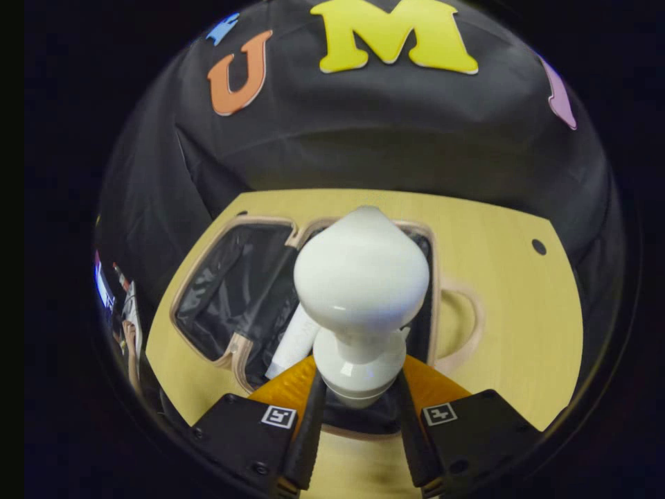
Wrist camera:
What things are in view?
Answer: Gripper, glossy white object, open case, table, colorful letters, dark cloth
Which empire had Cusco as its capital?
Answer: The Inca Empire
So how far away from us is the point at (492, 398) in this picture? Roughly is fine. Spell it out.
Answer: Five centimetres
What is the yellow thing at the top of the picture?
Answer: It is a yellow letter M on the dark cloth.
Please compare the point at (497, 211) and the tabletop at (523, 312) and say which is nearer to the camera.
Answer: The tabletop at (523, 312)
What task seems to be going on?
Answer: Packing or unpacking a case
